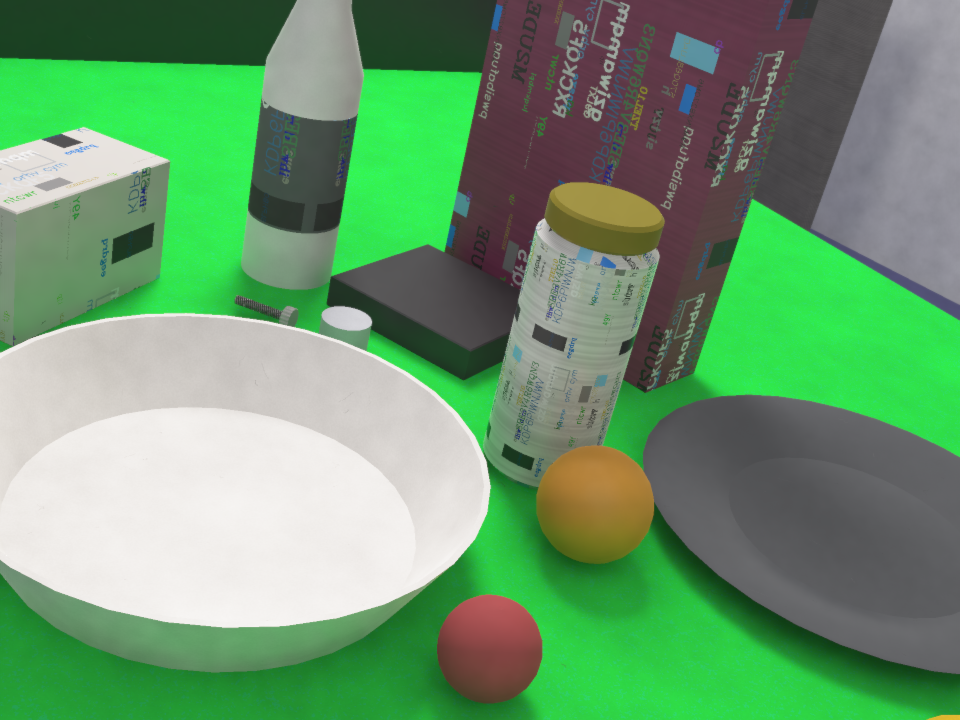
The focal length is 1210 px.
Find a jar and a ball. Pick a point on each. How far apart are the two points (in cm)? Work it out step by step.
Jar: at (572, 327), depth ≈ 58.5 cm
Ball: at (489, 649), depth ≈ 46.9 cm
Offset across the image ≈ 13.4 cm
Depth offset = 58.5 − 46.9 = 11.6 cm
Distance = √(offset across the image² + depth offset²) = √(13.4² + 11.6²) = 17.7 cm
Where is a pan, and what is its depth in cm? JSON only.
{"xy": [225, 488], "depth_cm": 57.6}
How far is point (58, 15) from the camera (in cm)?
106.5
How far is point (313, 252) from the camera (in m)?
0.775
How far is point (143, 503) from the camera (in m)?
0.553
